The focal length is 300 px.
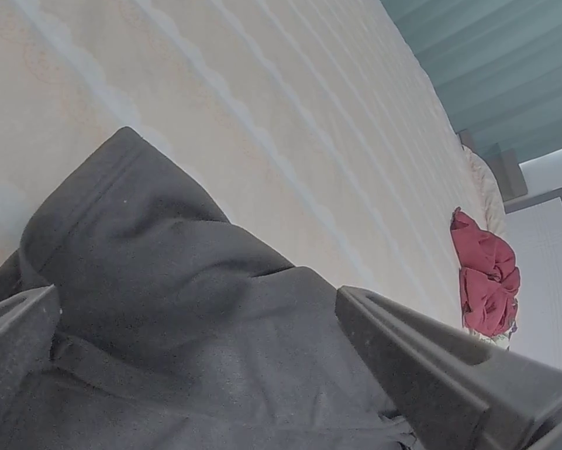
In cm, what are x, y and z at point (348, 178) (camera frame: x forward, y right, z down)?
(31.8, 7.1, -4.6)

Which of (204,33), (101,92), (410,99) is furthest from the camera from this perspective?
(410,99)

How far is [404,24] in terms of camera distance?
1261mm

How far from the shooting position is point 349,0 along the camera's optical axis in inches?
22.73

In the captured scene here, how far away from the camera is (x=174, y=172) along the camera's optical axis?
143mm

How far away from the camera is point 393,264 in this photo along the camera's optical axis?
371mm

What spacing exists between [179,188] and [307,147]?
0.15 metres

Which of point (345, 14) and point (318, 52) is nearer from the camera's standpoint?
point (318, 52)

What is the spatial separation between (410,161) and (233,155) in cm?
43.7

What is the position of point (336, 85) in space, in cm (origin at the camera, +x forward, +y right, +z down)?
(35.5, 7.5, -16.6)

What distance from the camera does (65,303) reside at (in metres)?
0.10

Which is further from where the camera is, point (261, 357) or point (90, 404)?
point (261, 357)

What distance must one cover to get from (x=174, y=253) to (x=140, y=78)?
0.10 meters

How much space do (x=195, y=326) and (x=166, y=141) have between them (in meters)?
0.10

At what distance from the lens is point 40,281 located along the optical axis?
0.09m

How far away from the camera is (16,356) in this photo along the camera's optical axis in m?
0.06

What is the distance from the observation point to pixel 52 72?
10.4cm

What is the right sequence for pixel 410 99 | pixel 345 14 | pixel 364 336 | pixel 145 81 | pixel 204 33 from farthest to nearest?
1. pixel 410 99
2. pixel 345 14
3. pixel 204 33
4. pixel 145 81
5. pixel 364 336

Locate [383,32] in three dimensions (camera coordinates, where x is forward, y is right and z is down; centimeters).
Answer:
(74.7, 31.9, -51.1)

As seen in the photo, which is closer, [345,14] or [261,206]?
[261,206]

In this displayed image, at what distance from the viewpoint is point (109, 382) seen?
0.11 meters

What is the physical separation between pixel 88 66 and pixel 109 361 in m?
0.14

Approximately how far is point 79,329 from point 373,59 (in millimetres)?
627
